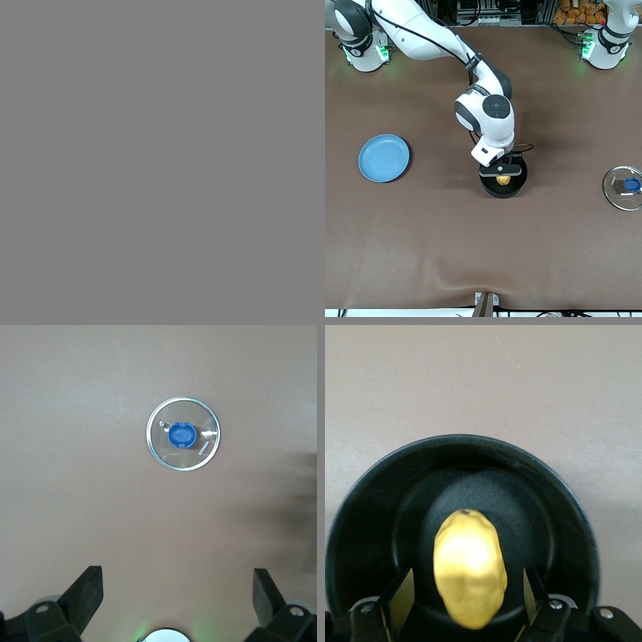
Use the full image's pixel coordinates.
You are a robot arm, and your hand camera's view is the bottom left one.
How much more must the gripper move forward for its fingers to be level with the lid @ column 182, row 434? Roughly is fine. 40 centimetres
